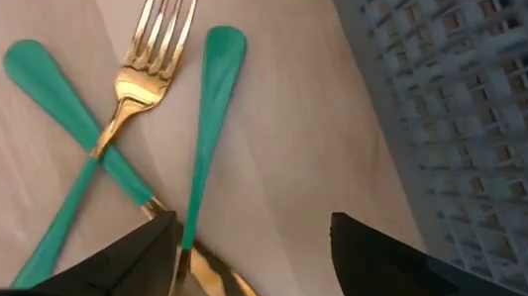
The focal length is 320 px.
If this photo were turned upside down, would the fork at x=147, y=72 show up to the right or left of the green handle at x=32, y=68? -> Left.
From the camera's view, to sweep the green handle at x=32, y=68 away from the gripper, do you sweep to the left? -> Yes.
